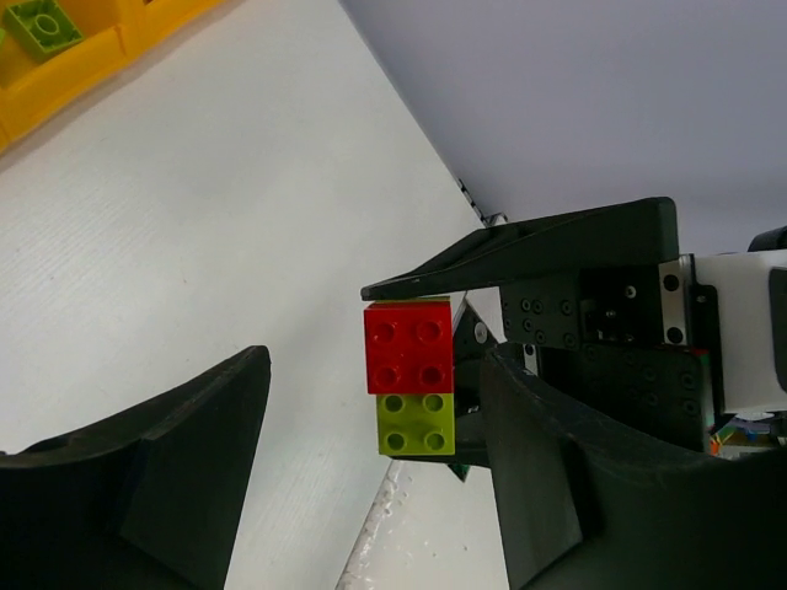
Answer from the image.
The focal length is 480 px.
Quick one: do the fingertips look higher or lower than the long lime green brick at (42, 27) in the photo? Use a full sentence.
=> The fingertips are lower in the photo.
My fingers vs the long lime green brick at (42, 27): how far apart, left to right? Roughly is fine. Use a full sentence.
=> The lateral move that lines the hand up with the long lime green brick at (42, 27) is 230 mm left.
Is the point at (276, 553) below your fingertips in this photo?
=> Yes.
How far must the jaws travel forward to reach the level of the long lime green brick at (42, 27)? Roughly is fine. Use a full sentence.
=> Only counting the approach direction, the long lime green brick at (42, 27) is forward of the fingertip plane by 265 mm.
